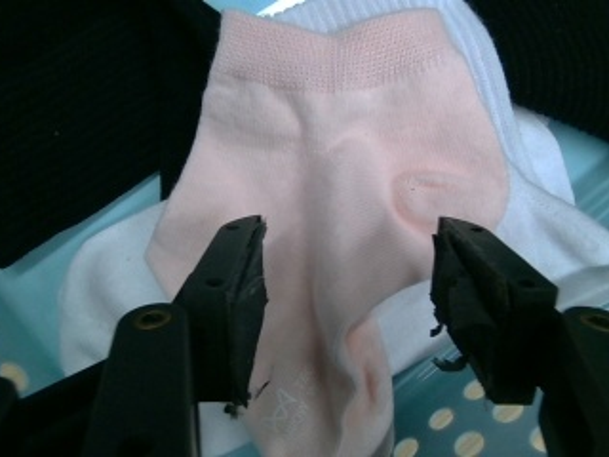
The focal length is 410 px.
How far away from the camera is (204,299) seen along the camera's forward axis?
0.071 meters

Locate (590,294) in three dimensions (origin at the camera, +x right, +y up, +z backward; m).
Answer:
(0.091, -0.021, -0.128)

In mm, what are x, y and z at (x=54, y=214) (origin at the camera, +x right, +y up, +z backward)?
(-78, 4, -129)

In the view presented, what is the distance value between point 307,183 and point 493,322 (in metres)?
0.064

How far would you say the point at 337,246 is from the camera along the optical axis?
0.109 metres

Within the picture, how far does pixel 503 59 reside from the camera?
0.136 meters

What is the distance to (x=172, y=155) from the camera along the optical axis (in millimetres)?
133

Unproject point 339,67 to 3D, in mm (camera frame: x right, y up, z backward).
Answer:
(10, 46, -118)

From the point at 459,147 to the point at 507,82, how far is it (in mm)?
41

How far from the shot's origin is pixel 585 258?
125 millimetres

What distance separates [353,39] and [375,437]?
0.369ft

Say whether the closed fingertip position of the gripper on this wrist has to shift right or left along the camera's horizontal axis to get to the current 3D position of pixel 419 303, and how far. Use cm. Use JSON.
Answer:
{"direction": "right", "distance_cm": 2.5}

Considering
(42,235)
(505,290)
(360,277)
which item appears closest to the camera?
(505,290)

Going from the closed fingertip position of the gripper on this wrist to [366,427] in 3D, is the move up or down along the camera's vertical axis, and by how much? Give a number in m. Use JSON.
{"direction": "down", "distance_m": 0.046}

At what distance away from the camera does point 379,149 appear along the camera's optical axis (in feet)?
0.390

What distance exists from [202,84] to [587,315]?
0.115m

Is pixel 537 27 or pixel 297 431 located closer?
pixel 297 431

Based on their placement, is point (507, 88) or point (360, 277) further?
point (507, 88)

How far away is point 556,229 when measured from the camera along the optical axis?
12.5 centimetres

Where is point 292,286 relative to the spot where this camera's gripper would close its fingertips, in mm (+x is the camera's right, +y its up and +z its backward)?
(-16, -8, 0)

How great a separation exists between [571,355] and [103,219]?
132mm

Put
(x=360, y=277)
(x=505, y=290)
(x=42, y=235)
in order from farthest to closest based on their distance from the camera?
1. (x=42, y=235)
2. (x=360, y=277)
3. (x=505, y=290)

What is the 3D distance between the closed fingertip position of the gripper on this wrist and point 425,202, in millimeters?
28

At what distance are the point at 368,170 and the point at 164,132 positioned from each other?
0.216ft

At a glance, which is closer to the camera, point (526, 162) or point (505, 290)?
point (505, 290)

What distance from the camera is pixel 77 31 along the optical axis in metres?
0.131

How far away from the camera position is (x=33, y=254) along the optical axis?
0.435 ft
